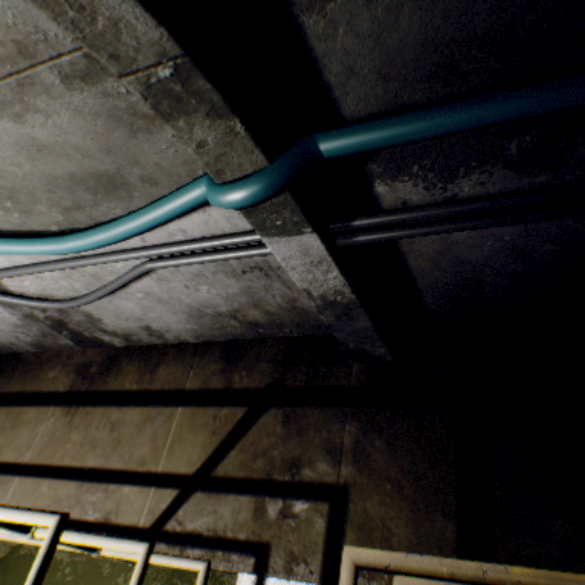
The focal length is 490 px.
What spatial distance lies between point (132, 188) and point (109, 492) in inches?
82.7

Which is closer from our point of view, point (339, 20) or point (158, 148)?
point (339, 20)

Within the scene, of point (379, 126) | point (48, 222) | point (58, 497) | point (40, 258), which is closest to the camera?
point (379, 126)

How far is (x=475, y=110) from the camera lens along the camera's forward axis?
1.50 metres

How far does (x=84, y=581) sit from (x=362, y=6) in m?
4.67

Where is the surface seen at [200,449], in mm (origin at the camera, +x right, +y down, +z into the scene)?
(-573, 981, 3278)

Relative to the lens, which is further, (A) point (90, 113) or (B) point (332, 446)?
(B) point (332, 446)

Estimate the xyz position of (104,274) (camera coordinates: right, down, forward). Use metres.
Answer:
(-1.19, -0.14, 3.20)

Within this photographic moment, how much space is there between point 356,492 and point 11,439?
2902mm

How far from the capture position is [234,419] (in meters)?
3.29

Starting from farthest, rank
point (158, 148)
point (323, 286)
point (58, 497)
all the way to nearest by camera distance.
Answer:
point (58, 497), point (323, 286), point (158, 148)

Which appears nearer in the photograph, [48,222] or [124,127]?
[124,127]

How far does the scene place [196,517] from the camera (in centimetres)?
303

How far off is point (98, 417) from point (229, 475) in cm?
131

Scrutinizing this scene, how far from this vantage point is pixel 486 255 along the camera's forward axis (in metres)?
2.36

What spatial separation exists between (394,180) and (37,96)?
1.48m

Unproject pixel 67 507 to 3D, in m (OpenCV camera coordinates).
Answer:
(-1.47, 1.39, 3.48)

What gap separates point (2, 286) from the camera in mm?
3612

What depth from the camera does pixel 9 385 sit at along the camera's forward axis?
451 cm

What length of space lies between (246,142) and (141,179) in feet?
2.75

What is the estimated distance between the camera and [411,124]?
5.24 feet

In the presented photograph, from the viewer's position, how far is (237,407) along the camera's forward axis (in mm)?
3337

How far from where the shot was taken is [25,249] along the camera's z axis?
9.13 feet
